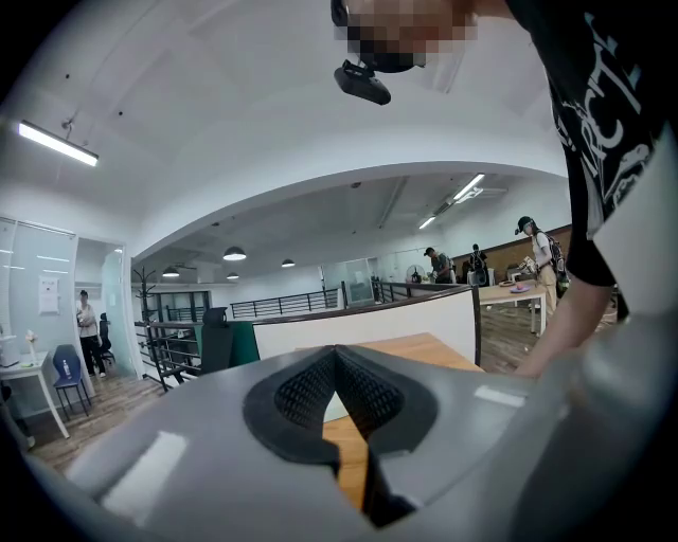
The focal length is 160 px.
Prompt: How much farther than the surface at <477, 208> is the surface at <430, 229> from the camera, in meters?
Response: ~1.46 metres.

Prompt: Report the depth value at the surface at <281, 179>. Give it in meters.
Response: ~1.33 metres.

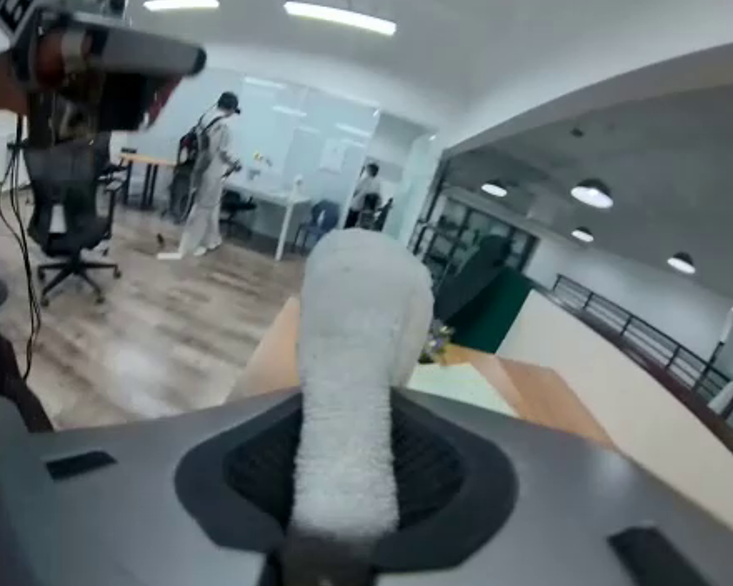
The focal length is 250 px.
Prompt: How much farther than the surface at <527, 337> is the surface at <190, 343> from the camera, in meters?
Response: ~0.19 metres.

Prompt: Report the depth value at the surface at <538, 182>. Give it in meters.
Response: ~5.19 metres.

